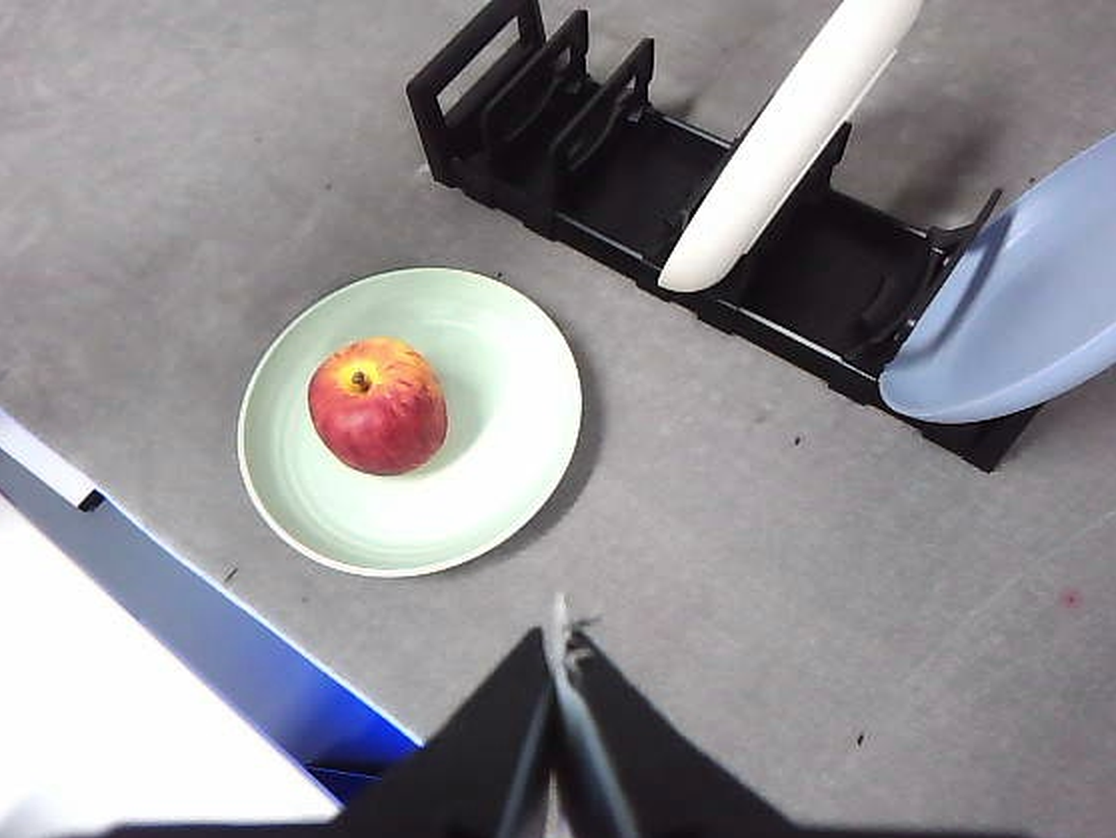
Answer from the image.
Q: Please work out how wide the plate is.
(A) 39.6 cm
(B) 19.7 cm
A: B
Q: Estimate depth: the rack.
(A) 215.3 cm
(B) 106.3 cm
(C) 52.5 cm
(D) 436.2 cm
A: C
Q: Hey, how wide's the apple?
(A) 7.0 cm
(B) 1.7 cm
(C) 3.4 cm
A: A
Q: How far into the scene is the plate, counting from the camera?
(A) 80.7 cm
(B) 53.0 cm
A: B
